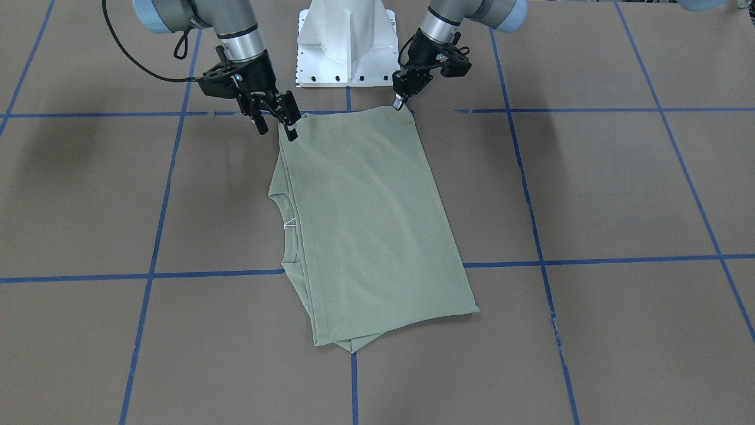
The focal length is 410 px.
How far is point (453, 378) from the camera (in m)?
0.755
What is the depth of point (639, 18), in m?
1.192
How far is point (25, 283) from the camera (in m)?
0.790
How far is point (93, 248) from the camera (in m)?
0.824
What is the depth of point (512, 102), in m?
1.034
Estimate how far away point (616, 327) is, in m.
0.809
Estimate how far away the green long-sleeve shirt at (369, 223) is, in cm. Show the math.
Actual span ≈ 33.1 cm
Endpoints: (296, 247), (442, 199)
Span in the image = √((442 − 296)² + (247 − 199)²) = 154 px
Distance from the camera = focal length × actual span / span in the image = 410 × 33.1 / 154 = 88.1 cm
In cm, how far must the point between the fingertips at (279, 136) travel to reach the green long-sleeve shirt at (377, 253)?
32.4
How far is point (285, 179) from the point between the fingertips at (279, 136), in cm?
9.6
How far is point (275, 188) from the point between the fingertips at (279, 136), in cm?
11.3
